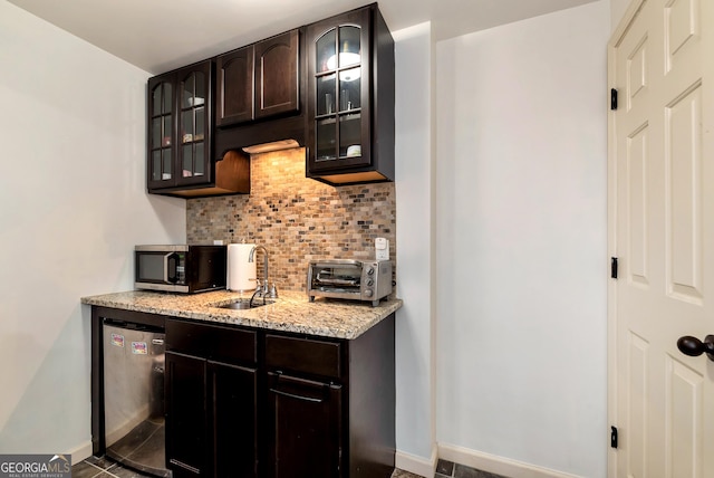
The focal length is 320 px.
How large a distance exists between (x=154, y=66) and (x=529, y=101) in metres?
2.52

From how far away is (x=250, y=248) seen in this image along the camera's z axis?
7.25 feet

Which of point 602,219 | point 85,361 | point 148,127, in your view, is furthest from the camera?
point 148,127

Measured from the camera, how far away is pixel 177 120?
2199mm

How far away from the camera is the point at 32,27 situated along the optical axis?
175 cm

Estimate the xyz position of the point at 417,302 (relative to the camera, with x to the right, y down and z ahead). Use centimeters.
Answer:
(35, 36, 180)

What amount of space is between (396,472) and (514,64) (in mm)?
2404

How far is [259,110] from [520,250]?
1.74 metres

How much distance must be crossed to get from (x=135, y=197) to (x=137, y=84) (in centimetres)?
82

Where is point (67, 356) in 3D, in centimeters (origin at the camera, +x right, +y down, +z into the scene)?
(-173, 70, 188)

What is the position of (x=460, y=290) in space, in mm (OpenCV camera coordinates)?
(617, 310, 1885)

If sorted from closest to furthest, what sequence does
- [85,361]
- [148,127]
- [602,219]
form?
[602,219], [85,361], [148,127]

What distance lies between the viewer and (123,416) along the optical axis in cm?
183

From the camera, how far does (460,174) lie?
74.4 inches

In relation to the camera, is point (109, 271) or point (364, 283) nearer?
point (364, 283)

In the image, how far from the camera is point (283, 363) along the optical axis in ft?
4.60

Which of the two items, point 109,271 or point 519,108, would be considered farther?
point 109,271

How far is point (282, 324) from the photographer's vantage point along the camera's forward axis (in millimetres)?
1377

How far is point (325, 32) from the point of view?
1.73 meters

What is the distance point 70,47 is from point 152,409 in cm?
219

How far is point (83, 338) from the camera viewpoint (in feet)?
6.42

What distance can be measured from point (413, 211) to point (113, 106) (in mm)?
2141

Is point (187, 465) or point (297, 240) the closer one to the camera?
point (187, 465)
